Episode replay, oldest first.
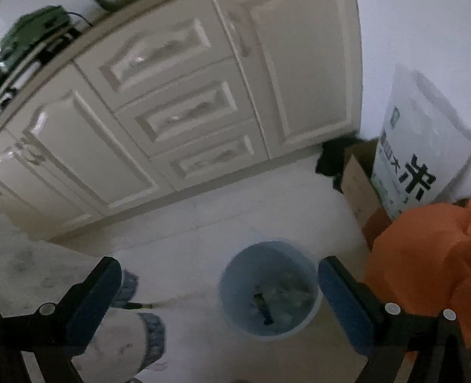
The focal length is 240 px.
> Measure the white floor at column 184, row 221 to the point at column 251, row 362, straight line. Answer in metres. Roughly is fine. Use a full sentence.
The 3D distance between the white floor at column 184, row 221 and the point at column 251, row 362 comes to 0.59 m.
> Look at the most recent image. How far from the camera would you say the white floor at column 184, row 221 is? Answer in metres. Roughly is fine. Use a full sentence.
The white floor at column 184, row 221 lies at roughly 0.93 m from the camera.
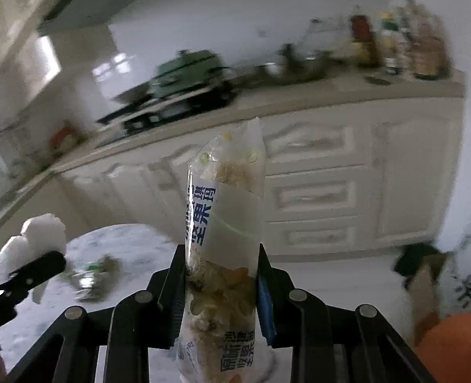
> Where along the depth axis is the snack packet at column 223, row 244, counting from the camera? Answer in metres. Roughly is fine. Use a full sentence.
The photo places the snack packet at column 223, row 244 at a depth of 0.09 m.
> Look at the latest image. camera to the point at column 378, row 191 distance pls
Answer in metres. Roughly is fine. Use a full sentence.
Relative to the camera, the point at column 378, row 191 sits at a depth of 0.71 m.
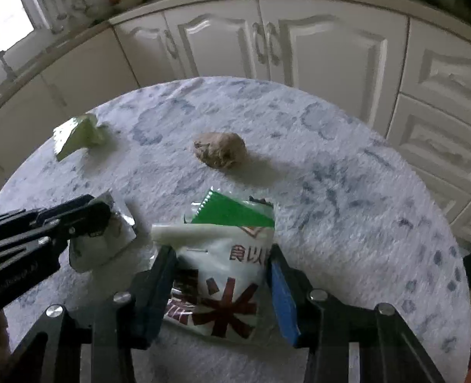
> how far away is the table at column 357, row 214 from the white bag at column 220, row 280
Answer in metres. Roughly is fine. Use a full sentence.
The straight-line distance between the white bag at column 220, row 280 and the table at column 357, row 214 is 0.09 m.
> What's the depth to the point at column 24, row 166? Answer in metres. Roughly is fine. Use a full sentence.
In camera coordinates, the point at column 24, row 166 has a depth of 0.24 m.
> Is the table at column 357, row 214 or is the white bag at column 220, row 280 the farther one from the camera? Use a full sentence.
Checking the table at column 357, row 214 against the white bag at column 220, row 280, the farther from the camera turns out to be the table.
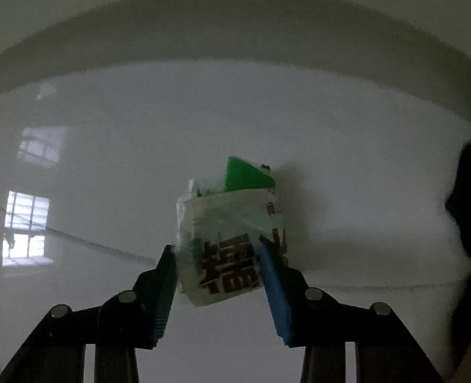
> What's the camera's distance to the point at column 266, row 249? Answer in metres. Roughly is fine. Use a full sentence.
The point at column 266, row 249 has a depth from the camera of 0.12 m.
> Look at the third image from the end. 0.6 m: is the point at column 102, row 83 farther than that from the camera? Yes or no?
yes
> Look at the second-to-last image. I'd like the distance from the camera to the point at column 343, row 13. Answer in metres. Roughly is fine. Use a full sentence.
By my estimate, the point at column 343, row 13 is 0.38 m from the camera.
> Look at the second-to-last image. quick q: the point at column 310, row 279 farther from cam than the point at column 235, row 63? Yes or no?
no
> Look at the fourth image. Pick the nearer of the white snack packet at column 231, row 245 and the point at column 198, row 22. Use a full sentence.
Of the white snack packet at column 231, row 245 and the point at column 198, row 22, the one in front from the camera's view is the white snack packet at column 231, row 245.
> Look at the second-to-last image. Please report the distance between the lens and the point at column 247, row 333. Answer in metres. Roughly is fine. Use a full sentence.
The camera sees the point at column 247, row 333 at a depth of 0.10 m.
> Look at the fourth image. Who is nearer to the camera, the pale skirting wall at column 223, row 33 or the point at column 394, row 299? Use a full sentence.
In the depth comparison of the pale skirting wall at column 223, row 33 and the point at column 394, row 299, the closer one is the point at column 394, row 299.
